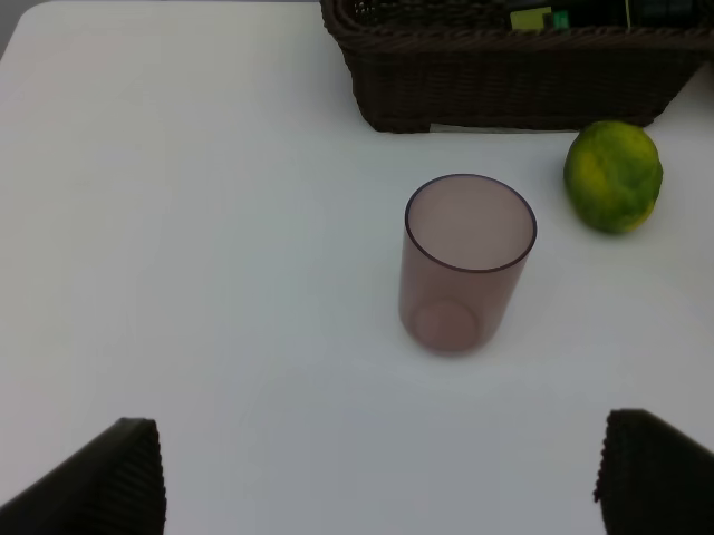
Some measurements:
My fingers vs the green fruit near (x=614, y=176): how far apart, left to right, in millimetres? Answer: Should be 157 mm to the right.
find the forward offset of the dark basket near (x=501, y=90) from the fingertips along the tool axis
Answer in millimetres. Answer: It's 396 mm.
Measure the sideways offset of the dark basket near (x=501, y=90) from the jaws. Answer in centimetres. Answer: Just about 9.8 cm to the right.
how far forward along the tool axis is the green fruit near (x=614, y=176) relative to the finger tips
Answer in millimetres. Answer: The green fruit near (x=614, y=176) is 316 mm ahead.
